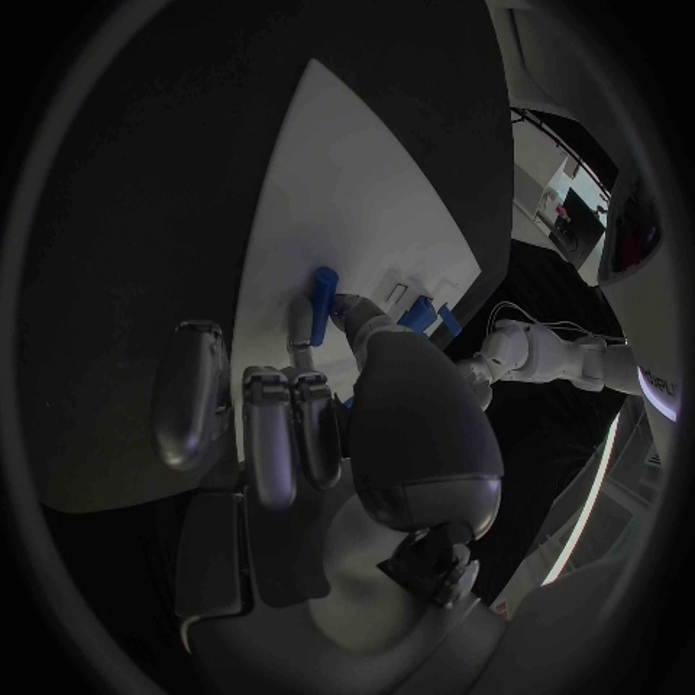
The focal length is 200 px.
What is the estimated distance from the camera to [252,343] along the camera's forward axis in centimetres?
13.2

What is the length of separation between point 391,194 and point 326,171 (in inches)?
1.94

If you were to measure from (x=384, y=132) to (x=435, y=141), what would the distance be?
46mm

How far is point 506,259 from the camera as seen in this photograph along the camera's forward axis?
1.305 feet

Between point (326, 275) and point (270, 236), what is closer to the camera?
point (270, 236)

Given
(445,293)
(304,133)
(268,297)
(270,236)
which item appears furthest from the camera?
(445,293)

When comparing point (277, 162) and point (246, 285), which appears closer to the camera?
point (277, 162)

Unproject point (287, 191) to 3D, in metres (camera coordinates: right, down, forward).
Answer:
(-0.025, -0.058, 0.078)

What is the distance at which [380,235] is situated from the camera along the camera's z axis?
0.128 meters

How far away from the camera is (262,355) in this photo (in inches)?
5.76

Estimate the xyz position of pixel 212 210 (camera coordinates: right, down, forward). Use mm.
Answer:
(-57, -48, 67)

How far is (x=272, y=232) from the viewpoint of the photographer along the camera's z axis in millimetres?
88

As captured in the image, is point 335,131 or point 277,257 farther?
point 277,257

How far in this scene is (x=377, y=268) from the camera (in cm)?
15.1

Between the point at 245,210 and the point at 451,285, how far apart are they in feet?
0.910

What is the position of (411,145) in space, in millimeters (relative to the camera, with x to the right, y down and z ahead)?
(42, -97, 90)

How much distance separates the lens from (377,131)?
0.076 meters

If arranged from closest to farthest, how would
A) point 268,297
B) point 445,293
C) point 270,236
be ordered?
point 270,236 < point 268,297 < point 445,293

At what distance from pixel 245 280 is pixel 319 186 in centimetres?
5.5

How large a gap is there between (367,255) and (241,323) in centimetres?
9.4

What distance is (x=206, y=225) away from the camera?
2.73 inches

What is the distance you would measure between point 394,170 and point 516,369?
457 mm

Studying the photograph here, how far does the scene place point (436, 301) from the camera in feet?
0.864
